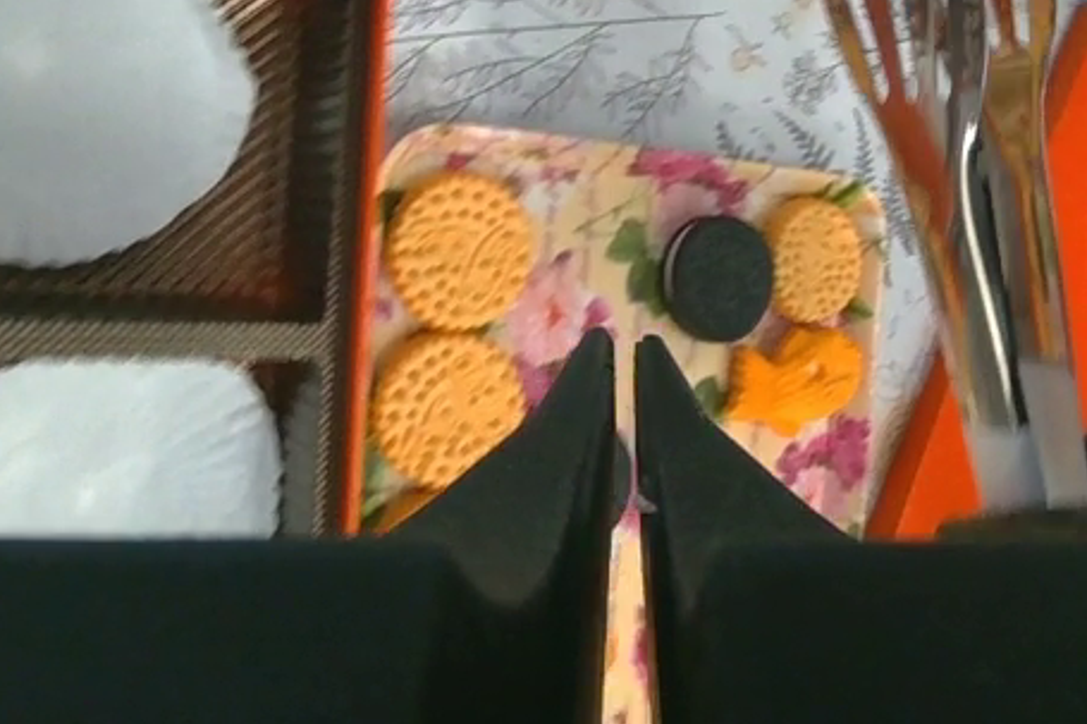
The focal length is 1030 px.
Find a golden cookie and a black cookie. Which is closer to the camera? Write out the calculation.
Golden cookie: pixel (457, 232), depth ≈ 31.1 cm
Black cookie: pixel (717, 254), depth ≈ 36.7 cm
Comparison: 31.1 < 36.7
Answer: golden cookie
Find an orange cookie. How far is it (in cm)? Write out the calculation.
Pixel: (811, 230)
Endpoints: (813, 197), (813, 323)
Size in pixels = 323 - 197 = 126 px
True size ≈ 4.9 cm
Distance from the camera = focal length × true size / size in pixels = 1030 × 4.9 / 126 = 40.1 cm
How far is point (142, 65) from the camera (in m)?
0.266
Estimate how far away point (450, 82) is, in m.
0.325
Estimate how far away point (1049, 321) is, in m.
0.252
